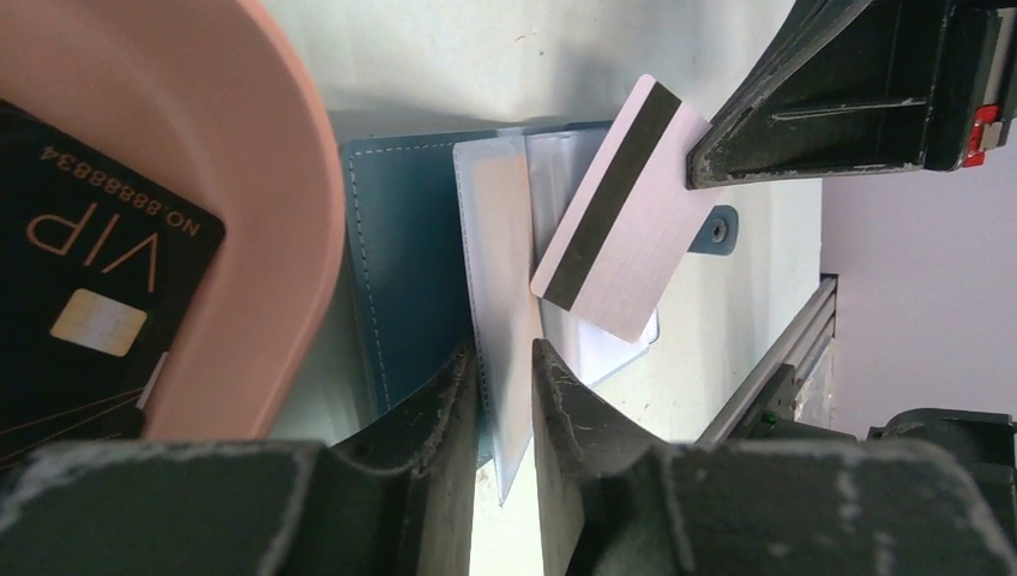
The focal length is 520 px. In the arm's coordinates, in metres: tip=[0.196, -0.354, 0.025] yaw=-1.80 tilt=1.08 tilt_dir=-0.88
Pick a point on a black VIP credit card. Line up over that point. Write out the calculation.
Black VIP credit card: at (110, 243)
Spot straight below the gripper: (503, 350)
Error right in the image ≈ -0.089 m
Error up in the image ≈ 0.032 m
Image right, in the arm's axes = (cos(yaw), sin(yaw)) = (cos(-1.80), sin(-1.80)) = (-0.227, -0.974)
Image up, in the arm's axes = (-sin(yaw), cos(yaw)) = (0.974, -0.227)
Move = error right × image right + error up × image up = -0.089 × (-0.227, -0.974) + 0.032 × (0.974, -0.227) = (0.051, 0.079) m
Goal = tip + move = (0.196, -0.354) + (0.051, 0.079) = (0.247, -0.275) m
Distance to move = √(0.051² + 0.079²) = 0.094 m
Lined up already (within 0.02 m)? 0.094 ≥ 0.02, so no
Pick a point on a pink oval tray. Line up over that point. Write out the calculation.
Pink oval tray: at (167, 78)
Spot straight below the gripper: (503, 350)
Error right in the image ≈ -0.080 m
Error up in the image ≈ 0.060 m
Image right, in the arm's axes = (cos(yaw), sin(yaw)) = (cos(-1.80), sin(-1.80)) = (-0.227, -0.974)
Image up, in the arm's axes = (-sin(yaw), cos(yaw)) = (0.974, -0.227)
Move = error right × image right + error up × image up = -0.080 × (-0.227, -0.974) + 0.060 × (0.974, -0.227) = (0.077, 0.064) m
Goal = tip + move = (0.196, -0.354) + (0.077, 0.064) = (0.273, -0.290) m
Distance to move = √(0.077² + 0.064²) = 0.100 m
Lined up already (within 0.02 m)? 0.100 ≥ 0.02, so no
